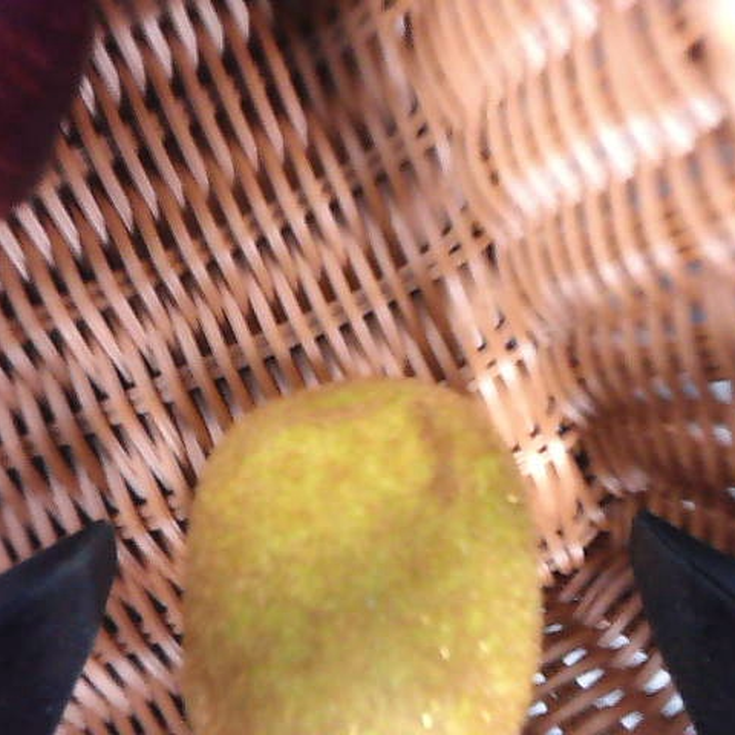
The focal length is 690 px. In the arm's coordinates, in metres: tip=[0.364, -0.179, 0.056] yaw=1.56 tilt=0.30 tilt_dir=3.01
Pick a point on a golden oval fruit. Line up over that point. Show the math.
Golden oval fruit: pixel (362, 570)
Where the gripper would land: (381, 535)
Gap right in the image: about -0.003 m
Gap up in the image: about 0.003 m
Image right, in the arm's axes = (cos(yaw), sin(yaw)) = (cos(1.56), sin(1.56)) = (0.011, 1.000)
Image up, in the arm's axes = (-sin(yaw), cos(yaw)) = (-1.000, 0.011)
Move = gap right * image right + gap up * image up = -0.003 * (0.011, 1.000) + 0.003 * (-1.000, 0.011) = (-0.003, -0.003) m
Target = tip + move = (0.364, -0.179) + (-0.003, -0.003) = (0.361, -0.182) m
Distance to move = sqrt((-0.003)^2 + (-0.003)^2) = 0.004 m
Already lined up (within 0.02 m)? 0.004 < 0.02, so yes
